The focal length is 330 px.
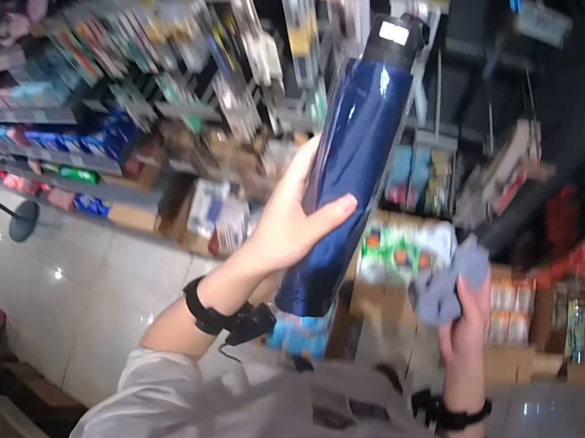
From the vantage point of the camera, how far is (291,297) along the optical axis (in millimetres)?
356

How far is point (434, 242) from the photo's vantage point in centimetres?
39.5

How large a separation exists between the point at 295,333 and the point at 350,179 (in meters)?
1.187

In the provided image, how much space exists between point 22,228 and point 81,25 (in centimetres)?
209.2

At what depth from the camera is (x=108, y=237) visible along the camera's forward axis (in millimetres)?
1633

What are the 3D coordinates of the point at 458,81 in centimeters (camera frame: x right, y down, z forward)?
(46.7, -37.5, 77.5)

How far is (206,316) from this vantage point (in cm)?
34.3

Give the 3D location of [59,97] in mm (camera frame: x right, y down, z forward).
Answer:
(-643, -331, 699)

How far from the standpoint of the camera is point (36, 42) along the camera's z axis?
60.1 cm

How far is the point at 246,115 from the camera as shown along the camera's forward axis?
820mm

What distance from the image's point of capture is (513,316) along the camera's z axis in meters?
1.100

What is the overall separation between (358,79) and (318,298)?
0.224 metres

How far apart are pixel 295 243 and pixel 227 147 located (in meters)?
0.785

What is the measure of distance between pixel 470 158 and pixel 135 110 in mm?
1016

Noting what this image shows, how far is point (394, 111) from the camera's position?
0.829 ft

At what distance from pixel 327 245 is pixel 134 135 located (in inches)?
37.76

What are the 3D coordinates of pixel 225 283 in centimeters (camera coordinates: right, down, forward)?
(-6.8, 6.5, 32.4)

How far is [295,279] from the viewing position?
342 millimetres
